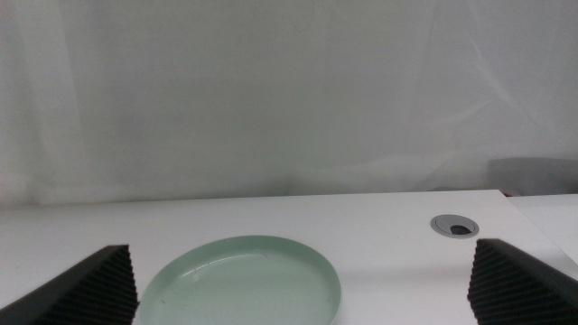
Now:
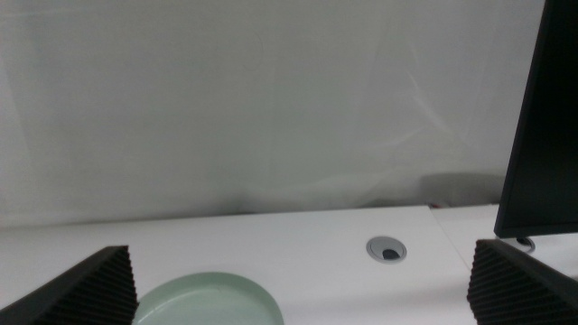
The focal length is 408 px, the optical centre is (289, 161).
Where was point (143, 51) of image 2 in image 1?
[195, 14]
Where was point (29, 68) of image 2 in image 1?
[87, 31]
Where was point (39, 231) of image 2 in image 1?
[86, 206]
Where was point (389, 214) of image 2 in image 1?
[454, 196]
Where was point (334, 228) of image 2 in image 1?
[392, 207]
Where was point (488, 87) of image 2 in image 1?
[559, 55]
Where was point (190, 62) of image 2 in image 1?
[241, 25]
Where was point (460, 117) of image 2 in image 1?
[529, 91]
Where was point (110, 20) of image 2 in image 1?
out of view
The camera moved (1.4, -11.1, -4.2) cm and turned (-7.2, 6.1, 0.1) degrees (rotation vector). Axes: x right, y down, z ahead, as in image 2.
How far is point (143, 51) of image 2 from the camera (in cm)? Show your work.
In image 1: (195, 14)
Lens distortion: small
Corrected for the turn = (195, 14) rotated by (7.2, -6.1, -0.1) degrees = (141, -53)
Parallax in y = -53 - 51 = -104 px
Pixels from centre = -53 - 161 = -214 px
Depth = (focal length · move down - pixels from centre · move ahead) / parallax = (408 · (-11.1) - (-214) · (-4.2)) / (-104) = (-4528.8 - 898.8) / (-104) = -5427.6 / (-104) = 52.2 cm
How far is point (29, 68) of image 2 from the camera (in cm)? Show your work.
In image 1: (87, 31)
Lens distortion: small
Corrected for the turn = (87, 31) rotated by (7.2, -6.1, -0.1) degrees = (17, -38)
Parallax in y = -38 - 68 = -106 px
Pixels from centre = -38 - 161 = -199 px
Depth = (focal length · move down - pixels from centre · move ahead) / parallax = (408 · (-11.1) - (-199) · (-4.2)) / (-106) = (-4528.8 - 835.8) / (-106) = -5364.6 / (-106) = 50.6 cm
